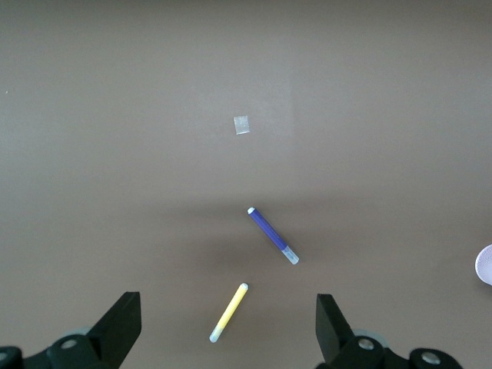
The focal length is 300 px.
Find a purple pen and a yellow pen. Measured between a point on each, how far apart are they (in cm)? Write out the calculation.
Purple pen: at (255, 214), depth ~ 54.0 cm
Yellow pen: at (241, 291), depth ~ 55.6 cm
Difference across the image ~ 14.7 cm
Depth difference = 55.6 - 54.0 = 1.6 cm
Total distance = sqrt(difference across the image**2 + depth difference**2) = sqrt(14.7**2 + 1.6**2) = 14.8 cm
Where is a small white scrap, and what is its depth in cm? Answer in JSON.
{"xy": [241, 123], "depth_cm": 52.4}
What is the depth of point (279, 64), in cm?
51.1
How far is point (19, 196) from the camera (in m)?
0.548
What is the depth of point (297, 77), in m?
0.513
